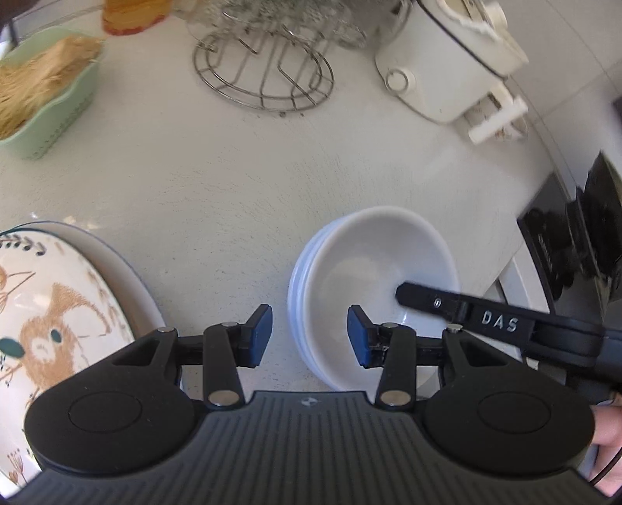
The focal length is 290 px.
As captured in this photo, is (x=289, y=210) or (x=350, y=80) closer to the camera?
(x=289, y=210)

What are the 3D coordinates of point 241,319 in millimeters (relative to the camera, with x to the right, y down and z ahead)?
(-50, 55, 203)

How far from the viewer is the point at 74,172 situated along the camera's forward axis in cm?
18.0

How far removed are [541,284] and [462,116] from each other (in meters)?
0.33

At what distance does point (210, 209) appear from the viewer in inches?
8.64

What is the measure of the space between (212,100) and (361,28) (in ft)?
0.84

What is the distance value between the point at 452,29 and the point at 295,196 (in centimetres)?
27.9

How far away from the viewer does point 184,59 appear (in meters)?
0.26

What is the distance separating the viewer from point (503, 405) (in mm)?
49

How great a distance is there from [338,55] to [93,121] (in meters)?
0.33

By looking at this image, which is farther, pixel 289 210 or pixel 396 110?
pixel 396 110

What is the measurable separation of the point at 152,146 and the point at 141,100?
0.205 feet

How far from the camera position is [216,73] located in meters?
0.26

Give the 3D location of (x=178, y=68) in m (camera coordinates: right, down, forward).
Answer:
(-0.143, -0.190, 0.249)

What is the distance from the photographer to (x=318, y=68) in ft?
1.04

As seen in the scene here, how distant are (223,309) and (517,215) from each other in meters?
0.48

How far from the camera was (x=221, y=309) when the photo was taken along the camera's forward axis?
20.0cm

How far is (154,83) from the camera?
0.761 feet

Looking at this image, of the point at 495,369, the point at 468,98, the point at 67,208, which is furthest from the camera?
the point at 468,98

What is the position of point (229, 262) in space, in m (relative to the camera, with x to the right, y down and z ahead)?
(-0.061, 0.014, 0.213)

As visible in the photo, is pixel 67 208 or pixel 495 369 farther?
pixel 67 208

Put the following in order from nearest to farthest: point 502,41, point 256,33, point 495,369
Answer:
point 495,369 → point 502,41 → point 256,33

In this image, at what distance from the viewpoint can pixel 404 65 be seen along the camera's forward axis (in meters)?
0.32
